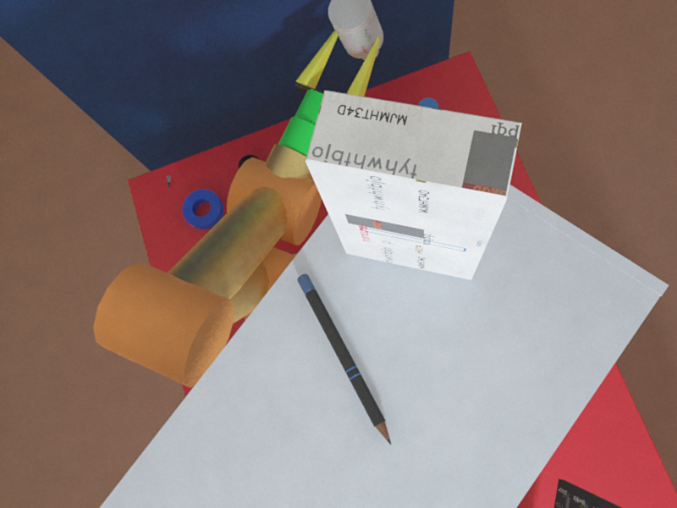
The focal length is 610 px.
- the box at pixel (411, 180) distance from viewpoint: 28.1 centimeters
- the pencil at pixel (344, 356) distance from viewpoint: 43.7 centimeters
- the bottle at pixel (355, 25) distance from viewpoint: 80.1 centimeters
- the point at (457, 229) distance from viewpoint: 33.5 centimeters
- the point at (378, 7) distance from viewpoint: 101.7 centimeters
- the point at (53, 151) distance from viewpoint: 191.5 centimeters
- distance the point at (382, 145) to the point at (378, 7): 81.5 centimeters
